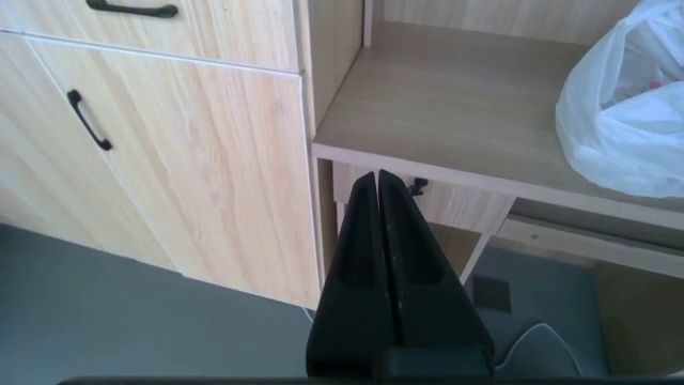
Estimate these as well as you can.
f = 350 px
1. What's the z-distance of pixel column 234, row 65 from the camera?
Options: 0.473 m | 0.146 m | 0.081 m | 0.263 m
0.473 m
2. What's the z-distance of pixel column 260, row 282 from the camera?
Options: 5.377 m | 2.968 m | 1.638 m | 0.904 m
0.904 m
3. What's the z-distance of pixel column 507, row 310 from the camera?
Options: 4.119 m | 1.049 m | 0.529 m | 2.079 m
1.049 m
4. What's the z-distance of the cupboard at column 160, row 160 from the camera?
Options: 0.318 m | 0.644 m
0.644 m
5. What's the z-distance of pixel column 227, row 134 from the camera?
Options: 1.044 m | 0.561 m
0.561 m
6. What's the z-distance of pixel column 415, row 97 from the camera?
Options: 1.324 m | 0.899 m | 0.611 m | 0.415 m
0.611 m
